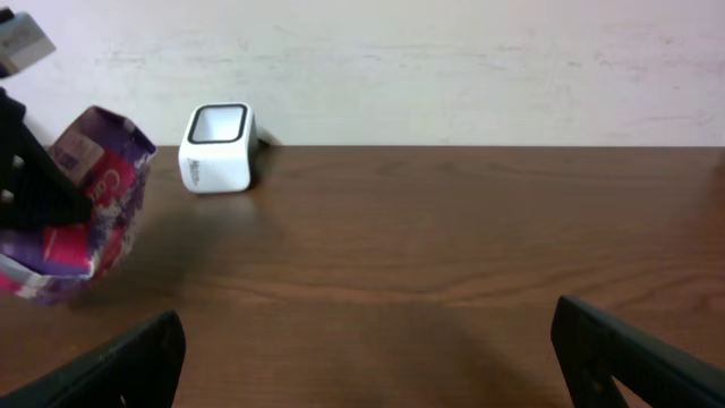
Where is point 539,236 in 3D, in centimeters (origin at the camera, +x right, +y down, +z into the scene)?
(19.6, 3.7, 39.8)

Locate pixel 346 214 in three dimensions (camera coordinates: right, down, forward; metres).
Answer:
(-0.016, 0.015, 0.438)

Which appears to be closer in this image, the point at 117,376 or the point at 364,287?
the point at 117,376

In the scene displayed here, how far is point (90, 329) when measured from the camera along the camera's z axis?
0.984ft

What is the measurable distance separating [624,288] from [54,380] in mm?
399

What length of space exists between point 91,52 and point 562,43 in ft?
2.315

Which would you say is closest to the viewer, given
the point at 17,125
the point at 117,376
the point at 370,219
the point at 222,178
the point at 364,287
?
the point at 117,376

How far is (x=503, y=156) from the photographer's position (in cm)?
56.7

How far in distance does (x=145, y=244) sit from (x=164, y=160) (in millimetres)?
226

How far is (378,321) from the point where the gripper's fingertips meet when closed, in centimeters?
21.8

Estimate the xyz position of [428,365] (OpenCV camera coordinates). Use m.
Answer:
(0.051, 0.119, 0.268)

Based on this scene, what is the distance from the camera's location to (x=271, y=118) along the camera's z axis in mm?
596

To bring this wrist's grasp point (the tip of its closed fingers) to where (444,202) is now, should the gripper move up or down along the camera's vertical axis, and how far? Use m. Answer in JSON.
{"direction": "up", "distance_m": 0.035}

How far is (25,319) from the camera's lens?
31.0 centimetres

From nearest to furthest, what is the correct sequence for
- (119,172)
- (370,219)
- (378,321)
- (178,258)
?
(119,172), (378,321), (178,258), (370,219)

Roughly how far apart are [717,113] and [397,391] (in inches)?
26.35

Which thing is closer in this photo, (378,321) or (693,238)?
(378,321)

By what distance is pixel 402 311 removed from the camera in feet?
1.024

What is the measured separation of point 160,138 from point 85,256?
0.442 metres

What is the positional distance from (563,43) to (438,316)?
0.446 metres

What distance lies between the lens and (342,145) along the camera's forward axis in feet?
2.017

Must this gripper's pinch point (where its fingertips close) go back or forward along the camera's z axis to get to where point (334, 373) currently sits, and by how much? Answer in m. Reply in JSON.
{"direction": "forward", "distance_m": 0.169}

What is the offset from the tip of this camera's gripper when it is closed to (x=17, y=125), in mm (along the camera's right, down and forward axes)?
(-179, -75, 96)

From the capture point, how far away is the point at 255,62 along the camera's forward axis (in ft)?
1.812

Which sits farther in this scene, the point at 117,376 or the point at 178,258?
the point at 178,258

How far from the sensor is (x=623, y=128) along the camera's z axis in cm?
58.1

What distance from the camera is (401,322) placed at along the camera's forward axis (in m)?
0.302
